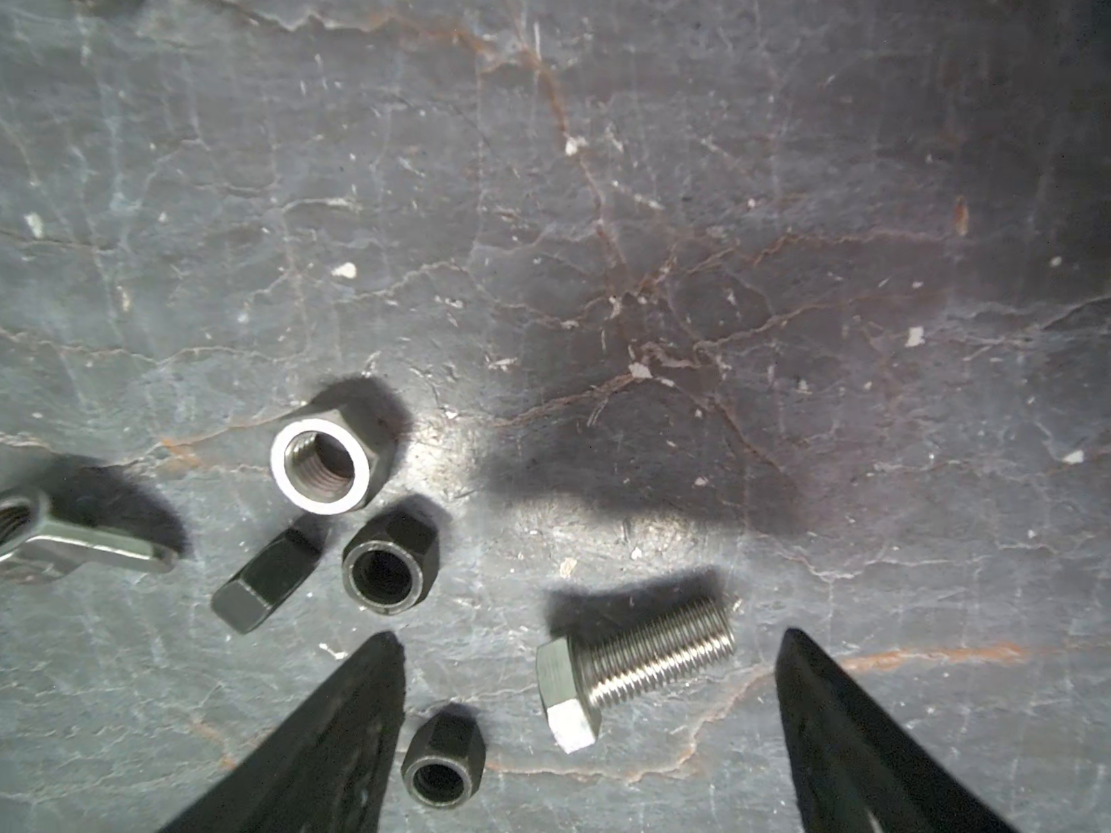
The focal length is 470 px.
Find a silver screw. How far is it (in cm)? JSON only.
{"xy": [639, 668], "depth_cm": 11.7}
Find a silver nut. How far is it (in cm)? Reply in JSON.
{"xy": [321, 466], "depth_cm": 11.3}
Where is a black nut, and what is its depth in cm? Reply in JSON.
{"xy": [443, 763], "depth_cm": 13.9}
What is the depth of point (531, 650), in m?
0.136
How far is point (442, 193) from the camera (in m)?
0.102
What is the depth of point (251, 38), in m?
0.095
